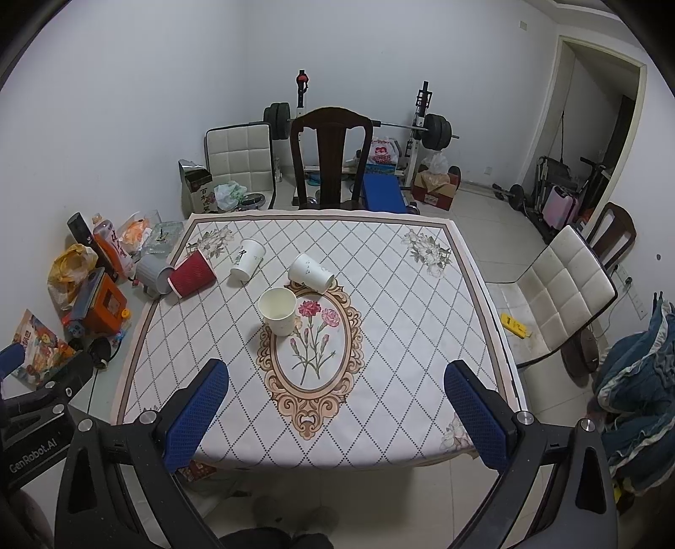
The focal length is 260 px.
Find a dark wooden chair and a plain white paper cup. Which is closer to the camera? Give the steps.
Dark wooden chair: pixel (331, 157), depth ≈ 122.1 cm
Plain white paper cup: pixel (309, 272), depth ≈ 56.5 cm
Compare the depths: 56.5 < 122.1
Closer: plain white paper cup
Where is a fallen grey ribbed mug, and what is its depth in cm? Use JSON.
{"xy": [154, 273], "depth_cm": 52.1}
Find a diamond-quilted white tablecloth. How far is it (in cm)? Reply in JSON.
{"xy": [379, 380], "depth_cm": 47.4}
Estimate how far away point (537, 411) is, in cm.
101.3
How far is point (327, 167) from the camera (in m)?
1.25
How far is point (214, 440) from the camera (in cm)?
37.6
